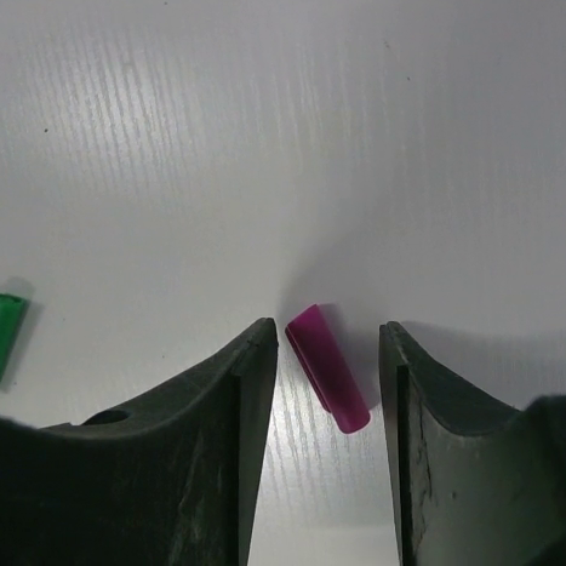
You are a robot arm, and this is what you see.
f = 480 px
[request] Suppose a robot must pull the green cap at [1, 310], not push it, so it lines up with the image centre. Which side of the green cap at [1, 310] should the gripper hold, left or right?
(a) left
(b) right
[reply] (b) right
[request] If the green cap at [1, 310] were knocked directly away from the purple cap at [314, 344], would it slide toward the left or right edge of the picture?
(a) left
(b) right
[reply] (a) left
